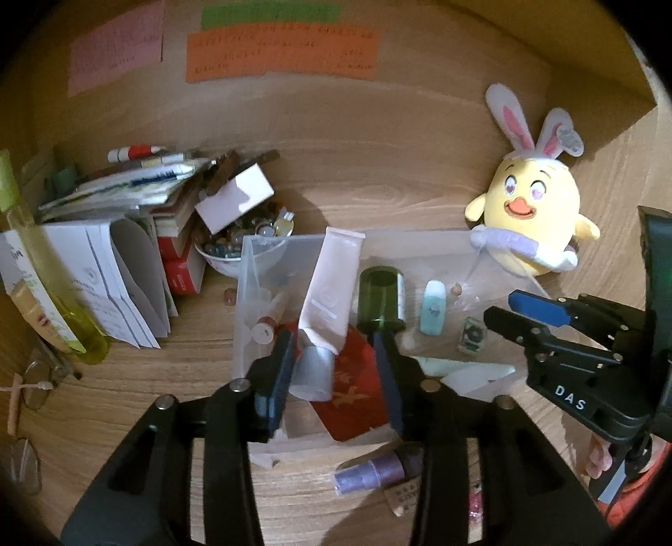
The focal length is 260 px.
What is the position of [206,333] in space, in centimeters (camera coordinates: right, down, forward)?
(-12.1, 5.9, 21.6)

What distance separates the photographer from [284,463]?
5.48 inches

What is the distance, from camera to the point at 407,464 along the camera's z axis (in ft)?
0.405

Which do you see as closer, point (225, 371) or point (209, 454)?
point (209, 454)

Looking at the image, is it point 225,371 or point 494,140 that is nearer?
point 225,371

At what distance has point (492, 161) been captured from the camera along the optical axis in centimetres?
32.7

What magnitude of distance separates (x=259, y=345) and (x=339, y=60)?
0.942ft

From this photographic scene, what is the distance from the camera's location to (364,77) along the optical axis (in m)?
0.228

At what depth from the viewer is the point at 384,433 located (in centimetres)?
10.0

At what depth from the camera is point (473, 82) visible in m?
0.241

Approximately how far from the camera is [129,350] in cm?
18.4

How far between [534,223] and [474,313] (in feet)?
0.465

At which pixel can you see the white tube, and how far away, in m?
[332, 290], 0.149 m

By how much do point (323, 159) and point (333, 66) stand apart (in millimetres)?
114

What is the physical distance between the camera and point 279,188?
11.66 inches

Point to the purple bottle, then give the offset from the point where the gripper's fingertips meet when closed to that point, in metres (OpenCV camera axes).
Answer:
(374, 473), offset (0.024, 0.090, -0.008)

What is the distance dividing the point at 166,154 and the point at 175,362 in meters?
0.207

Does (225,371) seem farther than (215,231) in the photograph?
No

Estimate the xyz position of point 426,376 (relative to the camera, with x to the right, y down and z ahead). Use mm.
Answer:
(32, 37, 82)
